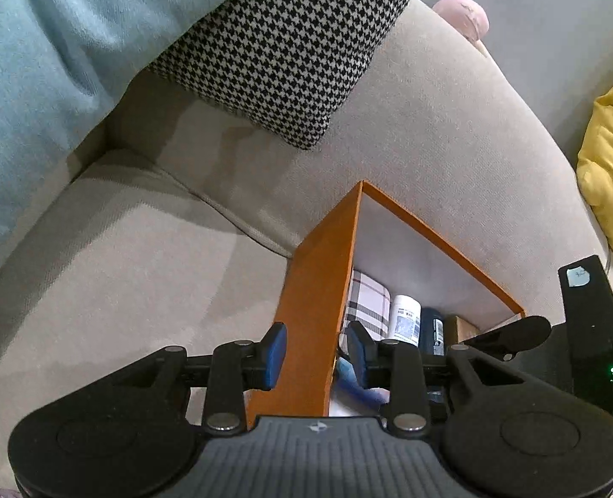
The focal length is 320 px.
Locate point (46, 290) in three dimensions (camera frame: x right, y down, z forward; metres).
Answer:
(-0.202, 0.030, 0.185)

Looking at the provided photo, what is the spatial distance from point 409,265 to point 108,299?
0.973ft

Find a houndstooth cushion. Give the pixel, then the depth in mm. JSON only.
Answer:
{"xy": [291, 51], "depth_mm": 192}

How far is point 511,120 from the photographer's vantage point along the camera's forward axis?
27.4cm

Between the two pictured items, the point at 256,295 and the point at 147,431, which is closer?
the point at 147,431

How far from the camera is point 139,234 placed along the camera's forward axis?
0.255 m

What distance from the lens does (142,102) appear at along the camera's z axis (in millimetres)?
268

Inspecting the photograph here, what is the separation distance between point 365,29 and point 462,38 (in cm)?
15.5

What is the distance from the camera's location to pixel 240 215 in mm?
330

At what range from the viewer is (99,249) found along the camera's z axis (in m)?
0.228

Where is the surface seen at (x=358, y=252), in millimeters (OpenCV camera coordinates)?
(56, 4, 338)

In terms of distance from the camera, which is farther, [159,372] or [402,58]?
[402,58]

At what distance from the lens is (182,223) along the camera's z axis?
0.937 feet

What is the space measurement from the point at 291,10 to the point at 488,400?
0.758 ft

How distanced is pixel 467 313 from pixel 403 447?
37.9 cm

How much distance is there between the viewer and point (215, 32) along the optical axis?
0.599ft

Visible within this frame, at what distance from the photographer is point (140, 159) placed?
30.1 centimetres

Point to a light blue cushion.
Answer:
(53, 54)

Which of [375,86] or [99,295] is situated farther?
[375,86]
